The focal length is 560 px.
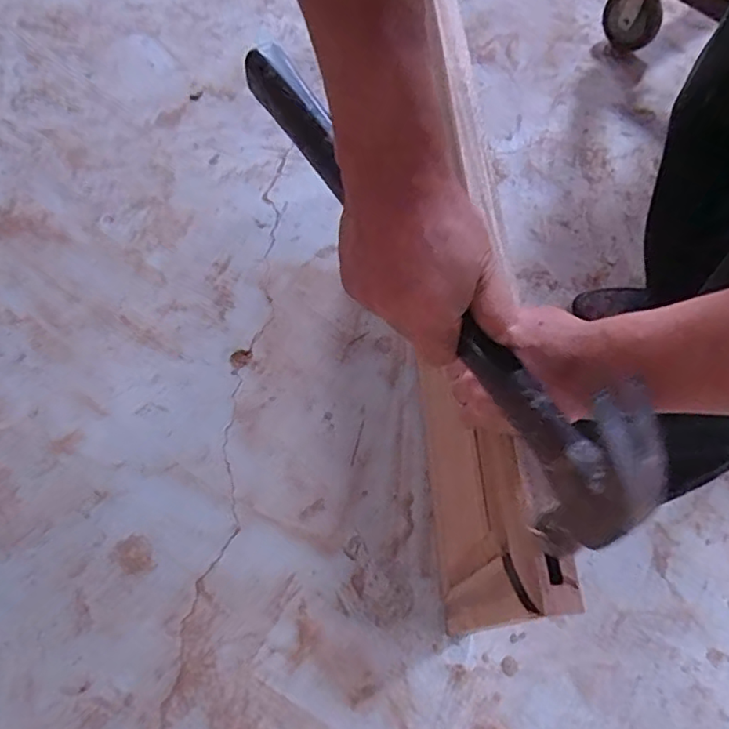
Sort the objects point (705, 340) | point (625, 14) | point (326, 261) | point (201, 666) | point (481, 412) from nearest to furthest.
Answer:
point (705, 340) → point (481, 412) → point (201, 666) → point (326, 261) → point (625, 14)

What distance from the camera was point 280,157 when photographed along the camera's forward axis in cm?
101.5

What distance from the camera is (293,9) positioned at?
3.860 feet

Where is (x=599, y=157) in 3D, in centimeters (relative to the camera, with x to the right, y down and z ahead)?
(41.3, -36.4, 100.8)

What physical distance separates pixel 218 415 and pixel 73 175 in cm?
55.7

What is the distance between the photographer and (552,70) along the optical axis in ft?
3.710

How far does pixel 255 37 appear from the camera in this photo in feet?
3.810

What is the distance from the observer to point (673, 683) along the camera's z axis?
63.9 cm

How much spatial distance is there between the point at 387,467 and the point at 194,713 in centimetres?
36.1

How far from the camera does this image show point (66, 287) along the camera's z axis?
88.4 centimetres

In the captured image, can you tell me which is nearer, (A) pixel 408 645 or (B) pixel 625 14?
(A) pixel 408 645

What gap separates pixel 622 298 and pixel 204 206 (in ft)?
2.250

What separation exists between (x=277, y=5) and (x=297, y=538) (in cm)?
107.7

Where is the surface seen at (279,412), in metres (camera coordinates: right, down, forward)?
(-0.120, 0.068, 0.787)

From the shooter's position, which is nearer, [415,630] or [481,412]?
[481,412]

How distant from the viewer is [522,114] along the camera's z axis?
107.4cm

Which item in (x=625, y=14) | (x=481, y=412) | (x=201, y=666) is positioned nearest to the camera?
(x=481, y=412)

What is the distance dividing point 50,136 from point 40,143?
0.026m

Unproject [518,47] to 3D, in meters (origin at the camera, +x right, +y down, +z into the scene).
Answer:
(0.314, -0.646, 1.169)

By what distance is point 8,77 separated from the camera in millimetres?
1092

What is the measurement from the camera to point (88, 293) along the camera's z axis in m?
0.881

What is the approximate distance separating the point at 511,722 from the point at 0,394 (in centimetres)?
78.2

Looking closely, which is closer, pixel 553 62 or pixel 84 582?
pixel 84 582
